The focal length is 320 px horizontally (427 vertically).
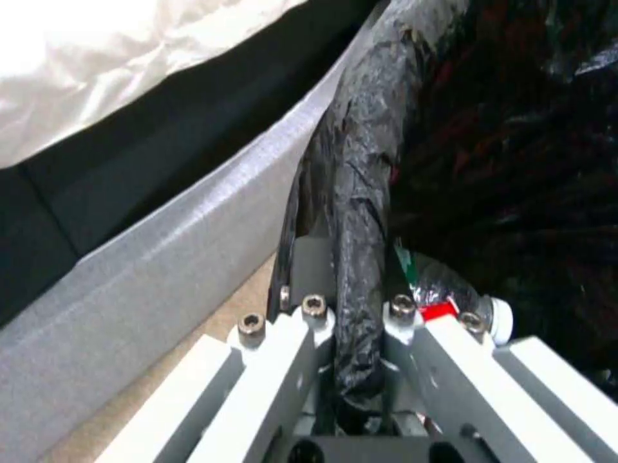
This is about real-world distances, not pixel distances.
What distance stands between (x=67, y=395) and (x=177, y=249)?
198 mm

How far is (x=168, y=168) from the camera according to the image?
0.404m

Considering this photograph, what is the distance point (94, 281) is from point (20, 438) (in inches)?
7.11

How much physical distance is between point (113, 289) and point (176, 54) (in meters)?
0.227

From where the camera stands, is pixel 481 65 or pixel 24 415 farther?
pixel 24 415

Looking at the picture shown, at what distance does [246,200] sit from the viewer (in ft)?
1.622

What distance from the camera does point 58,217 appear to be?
1.091ft

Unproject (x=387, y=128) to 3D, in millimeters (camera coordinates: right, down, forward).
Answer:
(27, -26, 107)

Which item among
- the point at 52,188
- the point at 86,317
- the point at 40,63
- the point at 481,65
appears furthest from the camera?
the point at 86,317

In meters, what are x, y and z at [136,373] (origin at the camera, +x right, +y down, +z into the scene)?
(-0.266, 0.166, 0.482)

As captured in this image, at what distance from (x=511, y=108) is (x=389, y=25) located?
0.109 meters

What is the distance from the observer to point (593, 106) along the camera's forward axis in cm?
17.1

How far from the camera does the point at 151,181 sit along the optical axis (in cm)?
39.3

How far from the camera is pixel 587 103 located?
0.172 metres

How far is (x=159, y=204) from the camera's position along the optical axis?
41.4 centimetres

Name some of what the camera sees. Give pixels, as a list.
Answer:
- small clear bottle (450, 295)

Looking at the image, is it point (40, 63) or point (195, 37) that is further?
point (195, 37)

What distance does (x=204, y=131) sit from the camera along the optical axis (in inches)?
16.71
